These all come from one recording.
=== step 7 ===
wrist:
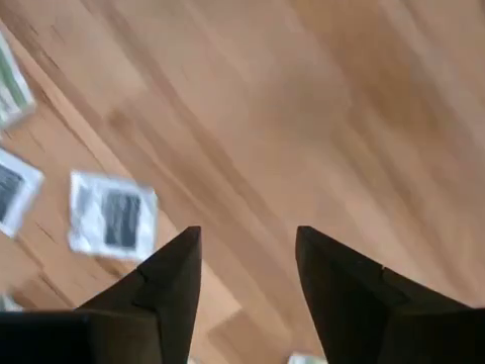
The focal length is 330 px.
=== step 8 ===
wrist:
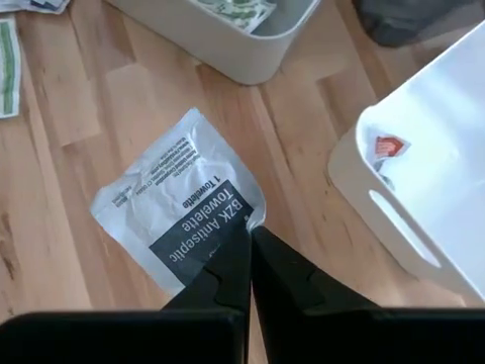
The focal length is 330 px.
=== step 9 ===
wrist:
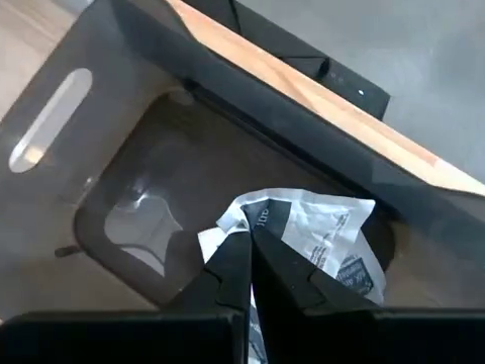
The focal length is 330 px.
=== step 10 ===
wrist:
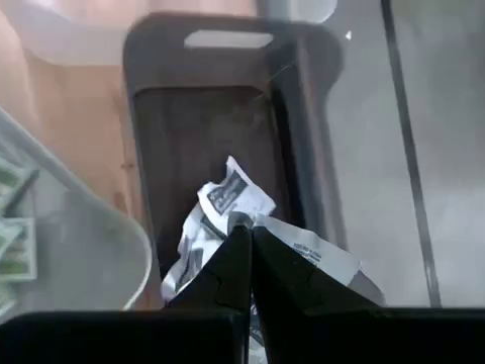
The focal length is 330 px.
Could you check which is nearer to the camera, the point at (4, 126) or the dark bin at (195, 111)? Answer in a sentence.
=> Of the point at (4, 126) and the dark bin at (195, 111), the lower depth value goes to the point at (4, 126).
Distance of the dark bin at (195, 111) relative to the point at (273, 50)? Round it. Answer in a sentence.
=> In the real scene, the point at (273, 50) and the dark bin at (195, 111) are separated by 0.07 m, point to point.
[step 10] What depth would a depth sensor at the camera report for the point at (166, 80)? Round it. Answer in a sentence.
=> The scene depth at the point at (166, 80) is 0.24 m.
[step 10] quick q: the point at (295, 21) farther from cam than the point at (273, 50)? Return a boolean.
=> false
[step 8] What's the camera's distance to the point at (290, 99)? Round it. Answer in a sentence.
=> Relative to the camera, the point at (290, 99) sits at a depth of 0.27 m.
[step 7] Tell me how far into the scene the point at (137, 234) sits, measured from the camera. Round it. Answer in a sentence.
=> The photo places the point at (137, 234) at a depth of 0.20 m.
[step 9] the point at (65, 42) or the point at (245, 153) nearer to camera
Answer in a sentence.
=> Of the point at (65, 42) and the point at (245, 153), the lower depth value goes to the point at (65, 42).
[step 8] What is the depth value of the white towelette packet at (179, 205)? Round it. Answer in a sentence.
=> The distance between the camera and the white towelette packet at (179, 205) comes out to 0.12 m.
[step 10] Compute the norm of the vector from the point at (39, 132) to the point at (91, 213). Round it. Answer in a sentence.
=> The actual distance between the point at (39, 132) and the point at (91, 213) is close to 0.06 m.
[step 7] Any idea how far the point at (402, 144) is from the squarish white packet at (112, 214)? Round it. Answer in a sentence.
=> Between the point at (402, 144) and the squarish white packet at (112, 214), the distance is 0.18 m.
